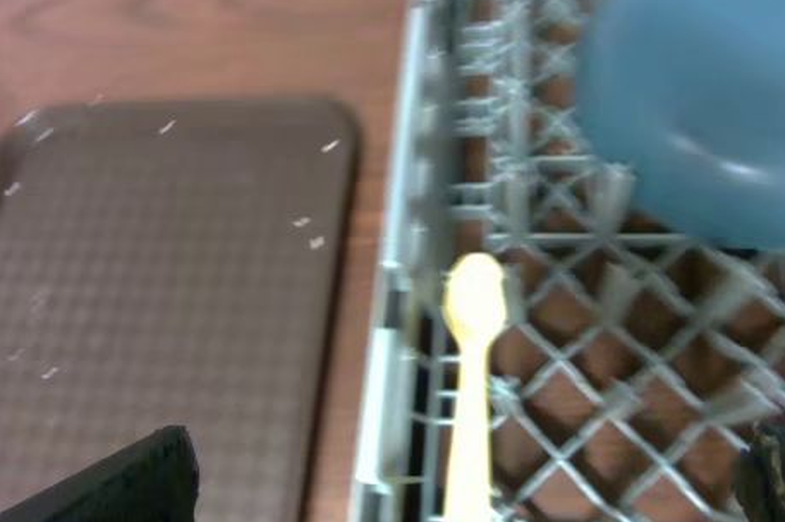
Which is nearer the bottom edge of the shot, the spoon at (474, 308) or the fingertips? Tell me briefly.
The fingertips are nearer the bottom of the shot than the spoon at (474, 308).
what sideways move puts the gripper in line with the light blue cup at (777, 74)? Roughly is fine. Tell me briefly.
Roughly 15 cm to the right.
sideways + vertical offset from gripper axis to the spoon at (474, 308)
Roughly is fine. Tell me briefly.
Move 1 cm to the right and 8 cm down.
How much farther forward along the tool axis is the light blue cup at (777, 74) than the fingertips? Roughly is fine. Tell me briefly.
Around 20 cm forward.
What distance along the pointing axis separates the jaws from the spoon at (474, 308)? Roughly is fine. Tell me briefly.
It's 21 cm.
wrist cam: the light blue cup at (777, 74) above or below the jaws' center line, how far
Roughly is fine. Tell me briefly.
Around 5 cm up, I think.
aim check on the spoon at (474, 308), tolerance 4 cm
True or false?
false
